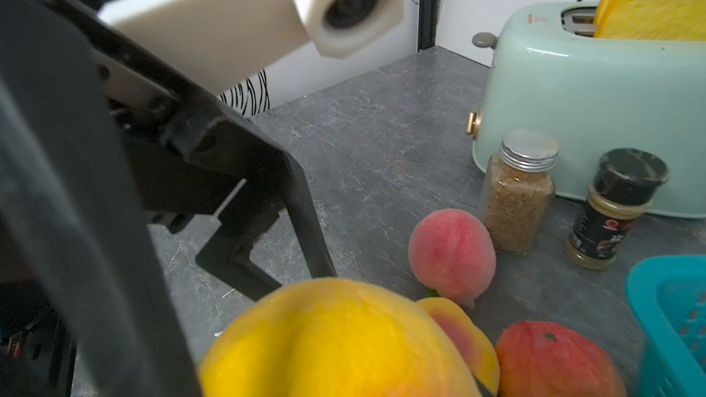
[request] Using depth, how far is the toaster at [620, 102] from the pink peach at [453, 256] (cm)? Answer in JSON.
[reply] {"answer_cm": 19.4}
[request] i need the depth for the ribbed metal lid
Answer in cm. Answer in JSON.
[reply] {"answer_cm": 26.2}
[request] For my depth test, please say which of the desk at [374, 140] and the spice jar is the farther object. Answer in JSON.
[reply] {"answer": "desk"}
